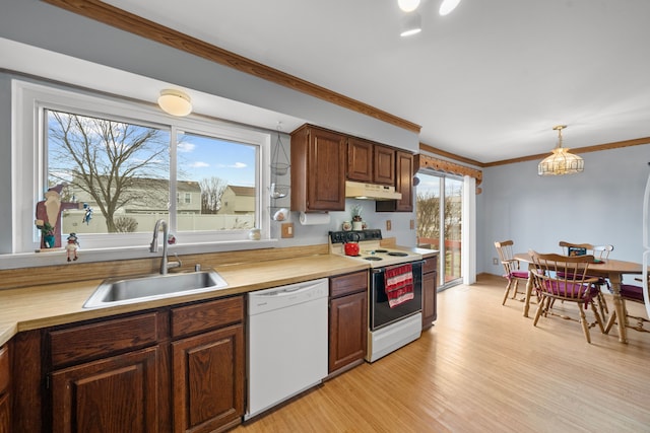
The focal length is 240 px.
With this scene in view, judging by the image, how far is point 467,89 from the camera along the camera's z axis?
210 centimetres

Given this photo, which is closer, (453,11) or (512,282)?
(453,11)

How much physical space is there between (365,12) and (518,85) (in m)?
1.59

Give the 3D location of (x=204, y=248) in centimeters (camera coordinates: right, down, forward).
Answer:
(-93, 25, 184)

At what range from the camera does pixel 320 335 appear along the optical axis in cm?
175

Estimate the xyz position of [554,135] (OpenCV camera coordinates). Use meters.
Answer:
(3.10, -1.10, 3.23)

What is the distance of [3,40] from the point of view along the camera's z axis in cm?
110

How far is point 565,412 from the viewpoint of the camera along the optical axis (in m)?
1.57

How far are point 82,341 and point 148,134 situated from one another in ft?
4.58

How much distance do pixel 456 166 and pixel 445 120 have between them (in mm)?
1490

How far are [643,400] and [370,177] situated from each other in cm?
255

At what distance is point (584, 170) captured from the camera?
3879 mm

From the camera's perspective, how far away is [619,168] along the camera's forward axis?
3621 mm

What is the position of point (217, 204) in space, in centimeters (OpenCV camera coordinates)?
(-92, -10, 204)

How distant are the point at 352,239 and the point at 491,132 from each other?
7.88 ft

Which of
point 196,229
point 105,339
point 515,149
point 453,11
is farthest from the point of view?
point 515,149

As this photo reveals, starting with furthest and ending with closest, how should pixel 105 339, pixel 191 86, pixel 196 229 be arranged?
pixel 196 229 > pixel 191 86 > pixel 105 339

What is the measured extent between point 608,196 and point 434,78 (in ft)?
13.2

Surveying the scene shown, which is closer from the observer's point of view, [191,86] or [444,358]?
[191,86]

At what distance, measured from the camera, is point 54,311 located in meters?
1.01

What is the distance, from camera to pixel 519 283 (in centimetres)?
446

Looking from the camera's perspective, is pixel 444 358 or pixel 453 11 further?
pixel 444 358

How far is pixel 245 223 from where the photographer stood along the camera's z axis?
2176 millimetres
